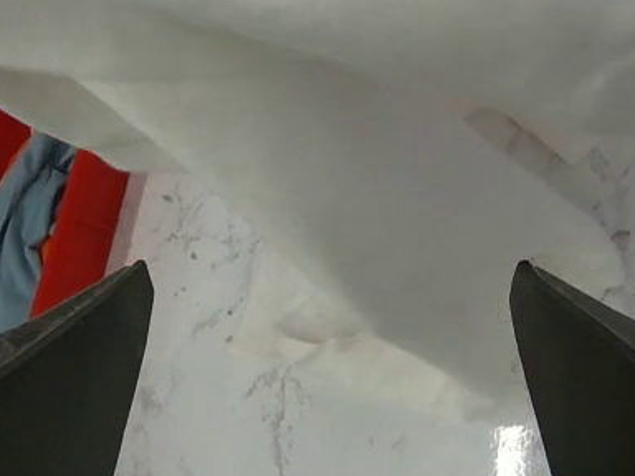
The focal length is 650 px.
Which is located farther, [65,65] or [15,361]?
[65,65]

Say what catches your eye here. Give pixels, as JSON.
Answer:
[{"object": "shirt", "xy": [372, 42]}]

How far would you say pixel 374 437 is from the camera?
1.573 ft

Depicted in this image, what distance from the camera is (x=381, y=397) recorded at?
1.593 ft

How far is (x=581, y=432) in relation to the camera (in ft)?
0.360

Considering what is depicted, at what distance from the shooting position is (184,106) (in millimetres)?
186

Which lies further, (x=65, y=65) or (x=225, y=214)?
(x=225, y=214)

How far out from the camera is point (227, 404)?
1.870 ft

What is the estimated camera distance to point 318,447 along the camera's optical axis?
0.506 meters

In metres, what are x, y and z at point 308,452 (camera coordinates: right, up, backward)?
(-0.007, -0.164, -0.509)

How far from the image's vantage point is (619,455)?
0.095 metres

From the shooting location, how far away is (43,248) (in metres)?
0.697

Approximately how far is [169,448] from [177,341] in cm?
9.6

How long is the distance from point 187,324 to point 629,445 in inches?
22.19

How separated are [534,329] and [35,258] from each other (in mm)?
657

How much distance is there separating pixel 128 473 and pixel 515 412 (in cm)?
37.4

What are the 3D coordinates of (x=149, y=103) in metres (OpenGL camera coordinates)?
(-0.047, 0.038, -0.182)

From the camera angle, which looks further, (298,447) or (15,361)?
(298,447)
